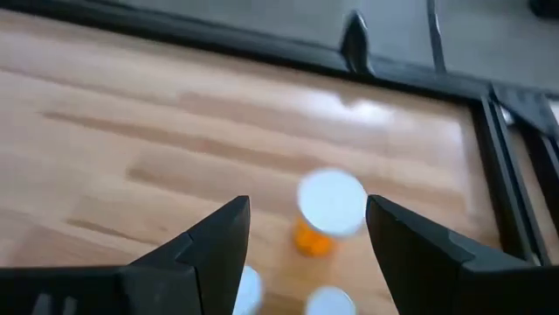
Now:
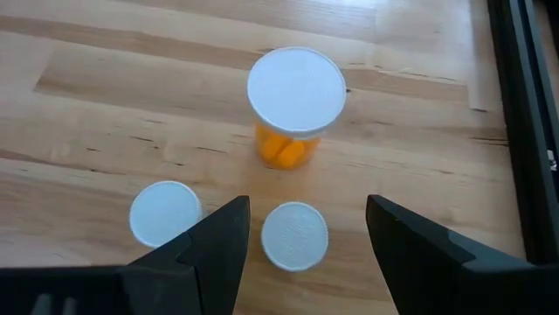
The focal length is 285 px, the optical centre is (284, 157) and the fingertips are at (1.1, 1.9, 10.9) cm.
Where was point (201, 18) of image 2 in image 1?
[252, 129]
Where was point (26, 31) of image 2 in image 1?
[123, 133]
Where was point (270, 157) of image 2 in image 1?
[306, 247]
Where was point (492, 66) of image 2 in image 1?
[481, 178]
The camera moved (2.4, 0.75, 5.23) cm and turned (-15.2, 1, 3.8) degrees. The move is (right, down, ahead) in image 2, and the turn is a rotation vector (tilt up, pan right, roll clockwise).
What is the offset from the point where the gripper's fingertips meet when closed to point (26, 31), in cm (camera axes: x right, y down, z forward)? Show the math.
In image 1: (123, 133)
Lens distortion: small
Corrected for the turn = (123, 133) rotated by (15.2, -1, -3.8) degrees = (103, 65)
Shift in x = 103 - 26 = 77 px
Pixels from centre = 103 - 284 = -181 px
Depth = (focal length * move right - pixels from centre * move ahead) / shift = (285 * 2.4 - (-181) * 5.23) / 77 = (684 - (-946.63)) / 77 = 1630.63 / 77 = 21.2 cm
Right of the camera ≈ -19.4 cm
Down from the camera ≈ -9.4 cm
From the fingertips = (right, down, depth) - fingertips = (-19.4, -9.4, 21.2) - (1.1, 1.9, 10.9) = (-20.5, -11.3, 10.3) cm
If I closed now, would that point be between the fingertips? no
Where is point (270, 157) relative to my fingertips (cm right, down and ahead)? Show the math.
In image 1: (306, 247)
Lens distortion: small
Corrected for the turn = (306, 247) rotated by (15.2, -1, -3.8) degrees = (303, 167)
Shift in x = 303 - 270 = 33 px
Pixels from centre = 303 - 284 = 19 px
Depth = (focal length * move right - pixels from centre * move ahead) / shift = (285 * 2.4 - 19 * 5.23) / 33 = (684 - 99.37) / 33 = 584.63 / 33 = 17.7 cm
Right of the camera = (x - centre x) * depth / focal length = (270 - 284) * 17.7 / 285 = -0.9 cm
Down from the camera = (y - centre y) * depth / focal length = (157 - 157) * 17.7 / 285 = 0.0 cm
From the fingertips = (right, down, depth) - fingertips = (-0.9, 0.0, 17.7) - (1.1, 1.9, 10.9) = (-2.0, -1.9, 6.8) cm
If I closed now, would that point be between the fingertips? no
